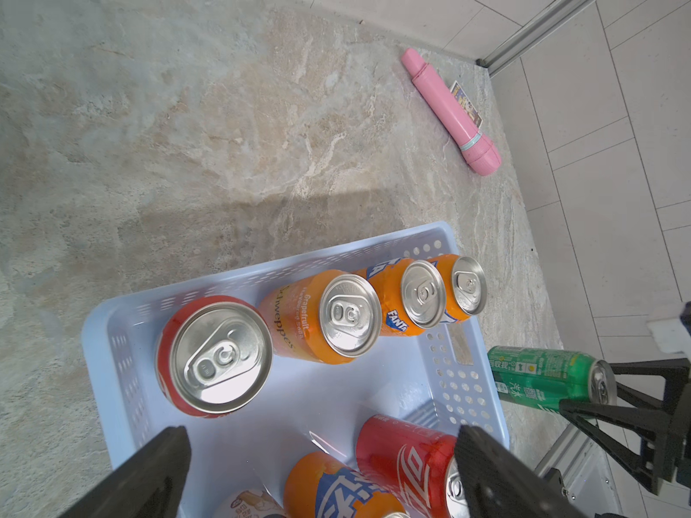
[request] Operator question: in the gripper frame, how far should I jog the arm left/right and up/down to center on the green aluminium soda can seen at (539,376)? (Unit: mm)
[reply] Right: 239 mm, down: 154 mm.
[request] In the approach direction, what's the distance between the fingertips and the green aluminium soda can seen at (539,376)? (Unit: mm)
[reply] Around 175 mm.
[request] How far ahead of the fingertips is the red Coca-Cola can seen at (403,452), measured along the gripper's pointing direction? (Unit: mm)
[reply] Around 97 mm.
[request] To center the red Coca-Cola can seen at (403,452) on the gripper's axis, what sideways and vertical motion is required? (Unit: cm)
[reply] Right: 7.0 cm, down: 15.8 cm.
